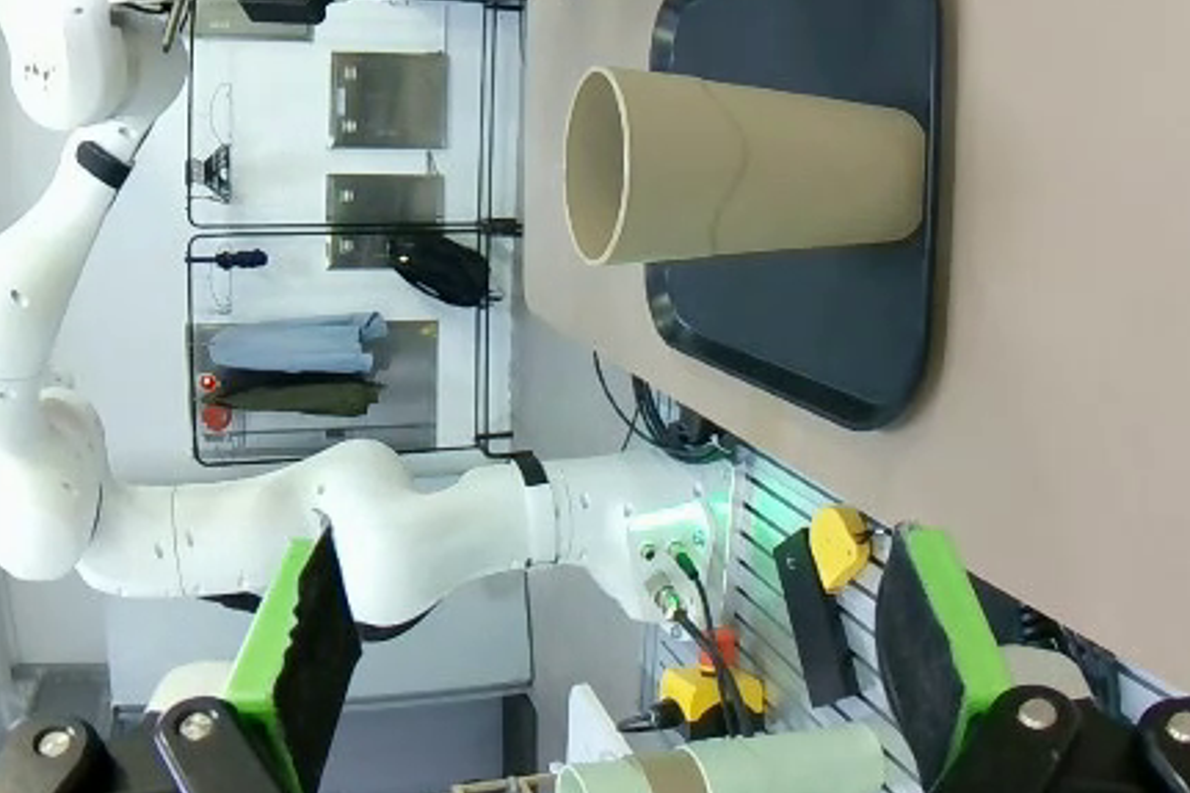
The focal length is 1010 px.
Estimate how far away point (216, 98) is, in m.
3.860
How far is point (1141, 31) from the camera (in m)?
0.328
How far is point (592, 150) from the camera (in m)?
0.465
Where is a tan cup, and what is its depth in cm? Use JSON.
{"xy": [686, 167], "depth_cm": 39.7}
